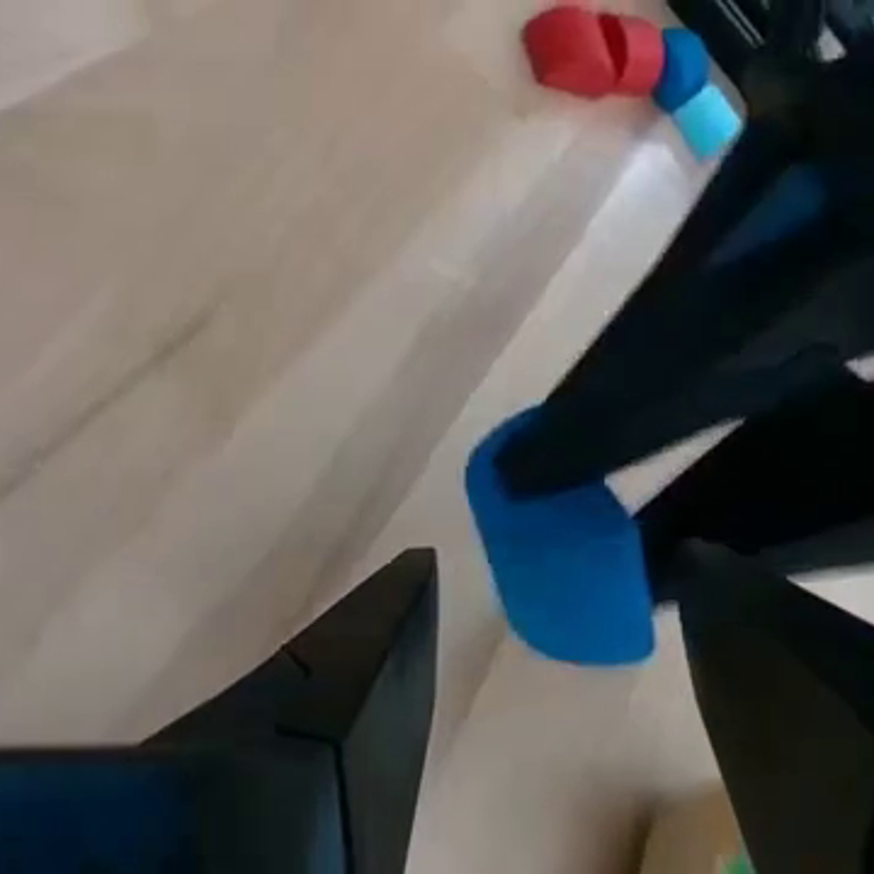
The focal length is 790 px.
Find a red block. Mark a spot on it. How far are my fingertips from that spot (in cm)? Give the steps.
Where the fingertips would meet: at (551, 573), depth ~ 10.9 cm
Red block: at (562, 40), depth ~ 32.2 cm
Forward = object depth - fingertip depth = 32.2 - 10.9 = 21.3 cm
Right of the fingertips ~ 2.5 cm
Down from the fingertips ~ -18.3 cm
Total distance = sqrt(forward**2 + right**2 + down**2) = sqrt(21.3**2 + 2.5**2 + (-18.3)**2) = 28.2 cm
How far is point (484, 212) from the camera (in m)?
0.280
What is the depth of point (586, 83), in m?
0.336
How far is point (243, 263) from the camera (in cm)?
21.4
